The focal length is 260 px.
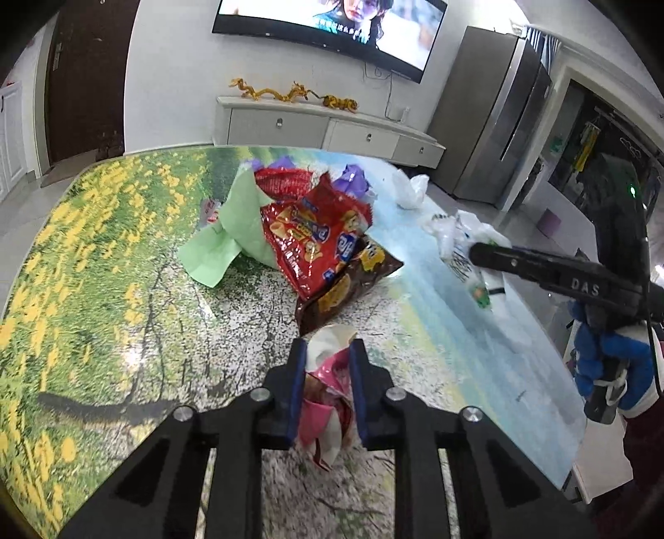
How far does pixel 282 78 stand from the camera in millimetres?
1191

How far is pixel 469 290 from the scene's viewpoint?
7.27 inches

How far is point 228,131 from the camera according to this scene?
42.68 inches

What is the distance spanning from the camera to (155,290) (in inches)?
6.04

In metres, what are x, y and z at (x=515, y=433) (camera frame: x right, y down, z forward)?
(0.151, 0.125, 0.135)

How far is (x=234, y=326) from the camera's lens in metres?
0.154

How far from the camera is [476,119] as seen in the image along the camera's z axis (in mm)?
1522

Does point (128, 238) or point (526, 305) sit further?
point (526, 305)

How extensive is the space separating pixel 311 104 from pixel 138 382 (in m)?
1.677

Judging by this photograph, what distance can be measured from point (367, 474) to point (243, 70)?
1.699m

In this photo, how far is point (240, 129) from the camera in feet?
3.635

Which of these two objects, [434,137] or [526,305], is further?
[434,137]

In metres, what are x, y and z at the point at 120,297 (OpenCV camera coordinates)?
(-0.150, 0.013, 0.139)

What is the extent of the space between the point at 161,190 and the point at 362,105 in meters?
1.832

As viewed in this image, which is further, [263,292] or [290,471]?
[263,292]

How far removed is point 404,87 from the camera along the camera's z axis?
1539 millimetres

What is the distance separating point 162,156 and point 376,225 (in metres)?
0.334
